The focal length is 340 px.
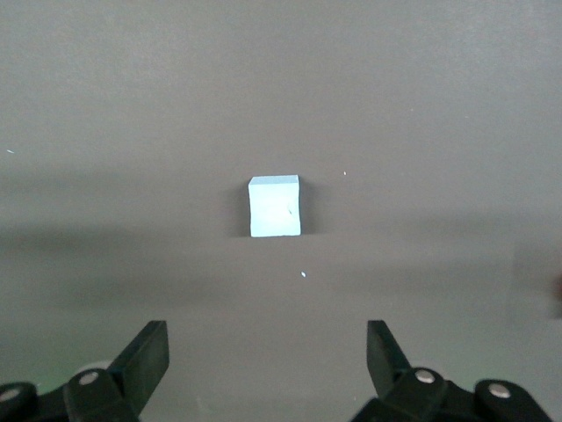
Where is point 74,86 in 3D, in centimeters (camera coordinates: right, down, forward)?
(-25.2, -15.1, 40.5)

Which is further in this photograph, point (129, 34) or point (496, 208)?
point (496, 208)

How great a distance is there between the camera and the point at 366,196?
0.443m

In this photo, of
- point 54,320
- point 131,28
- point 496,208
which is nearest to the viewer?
point 131,28

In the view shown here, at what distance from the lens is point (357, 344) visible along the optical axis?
495 millimetres

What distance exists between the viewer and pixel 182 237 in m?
0.454

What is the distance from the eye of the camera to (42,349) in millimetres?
492

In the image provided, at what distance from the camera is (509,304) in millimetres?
483

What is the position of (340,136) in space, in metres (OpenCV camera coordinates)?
(0.071, -0.094, 0.424)

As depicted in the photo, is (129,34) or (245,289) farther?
(245,289)

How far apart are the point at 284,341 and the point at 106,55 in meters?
0.438

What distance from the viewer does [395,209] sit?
0.448 m

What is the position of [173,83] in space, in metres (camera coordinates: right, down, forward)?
(-0.132, -0.155, 0.406)

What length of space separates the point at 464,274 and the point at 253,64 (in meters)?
0.396

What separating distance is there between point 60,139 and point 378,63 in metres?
0.402

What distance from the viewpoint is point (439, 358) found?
1.650 ft

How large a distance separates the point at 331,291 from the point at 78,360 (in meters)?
0.386

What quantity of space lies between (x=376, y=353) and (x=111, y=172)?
1.335 ft

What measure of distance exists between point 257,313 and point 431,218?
27.2 centimetres

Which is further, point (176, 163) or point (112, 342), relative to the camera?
point (112, 342)

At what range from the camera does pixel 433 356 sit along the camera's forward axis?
0.502 meters

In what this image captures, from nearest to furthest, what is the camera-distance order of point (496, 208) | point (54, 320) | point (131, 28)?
point (131, 28)
point (496, 208)
point (54, 320)

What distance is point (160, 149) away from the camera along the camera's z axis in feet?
1.393
